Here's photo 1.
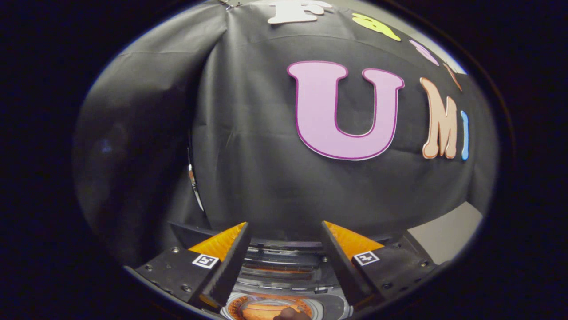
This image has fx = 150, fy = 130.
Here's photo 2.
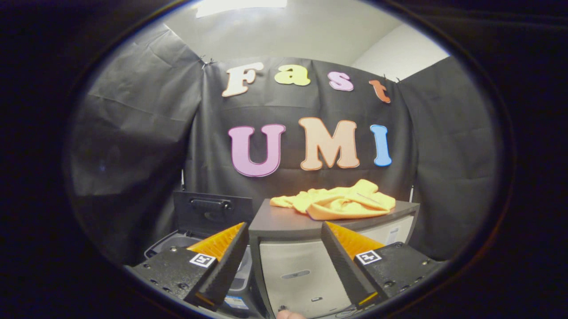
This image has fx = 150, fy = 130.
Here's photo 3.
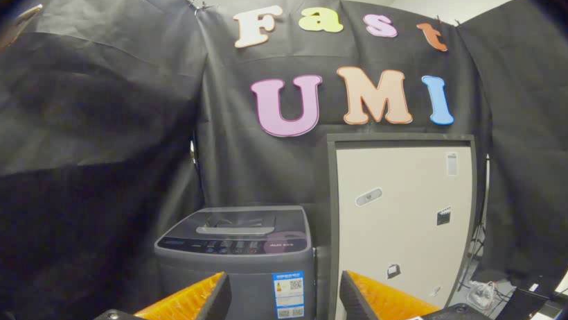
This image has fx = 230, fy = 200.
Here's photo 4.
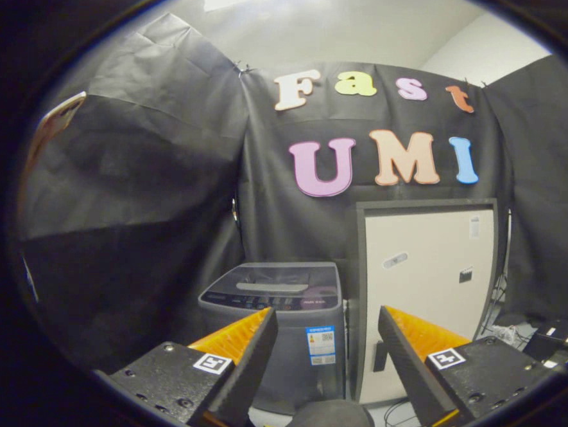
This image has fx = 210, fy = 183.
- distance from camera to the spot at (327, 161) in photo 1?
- About 36 cm.
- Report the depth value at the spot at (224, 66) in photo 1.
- About 25 cm.
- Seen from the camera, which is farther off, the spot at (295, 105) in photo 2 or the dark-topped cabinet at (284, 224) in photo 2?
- The spot at (295, 105) in photo 2.
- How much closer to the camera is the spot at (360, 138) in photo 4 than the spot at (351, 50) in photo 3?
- 19 cm.
